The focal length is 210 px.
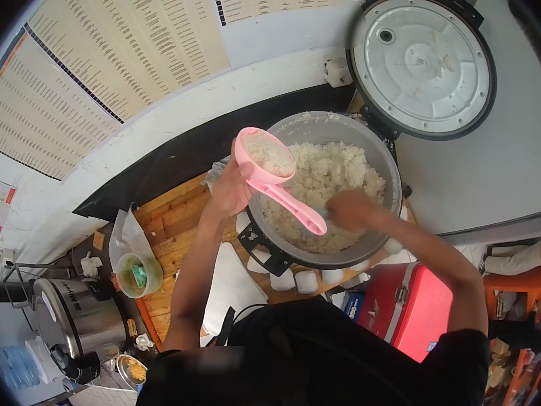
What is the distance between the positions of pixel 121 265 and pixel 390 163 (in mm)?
939

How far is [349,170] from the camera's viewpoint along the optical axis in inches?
20.23

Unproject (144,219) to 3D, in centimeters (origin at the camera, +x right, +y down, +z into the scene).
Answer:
(-53.4, 6.6, 76.3)

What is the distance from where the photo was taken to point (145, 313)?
67.6 centimetres

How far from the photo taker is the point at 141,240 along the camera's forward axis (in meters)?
0.718

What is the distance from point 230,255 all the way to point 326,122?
0.518 metres

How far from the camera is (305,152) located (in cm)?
59.0

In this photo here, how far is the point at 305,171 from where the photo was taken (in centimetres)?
59.2

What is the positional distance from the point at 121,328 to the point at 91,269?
12.18 inches

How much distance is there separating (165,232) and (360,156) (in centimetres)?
73.4

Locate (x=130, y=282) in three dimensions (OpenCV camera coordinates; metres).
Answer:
(-0.585, 0.320, 0.670)

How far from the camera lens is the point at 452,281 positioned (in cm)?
24.1

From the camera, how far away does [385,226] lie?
1.079 feet

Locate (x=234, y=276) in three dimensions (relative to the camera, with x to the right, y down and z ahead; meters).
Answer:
(-0.126, 0.249, 0.673)

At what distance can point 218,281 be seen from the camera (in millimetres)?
658

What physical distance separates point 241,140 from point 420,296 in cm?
58.0

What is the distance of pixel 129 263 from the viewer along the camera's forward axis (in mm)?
657

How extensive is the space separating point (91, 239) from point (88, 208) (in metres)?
0.274
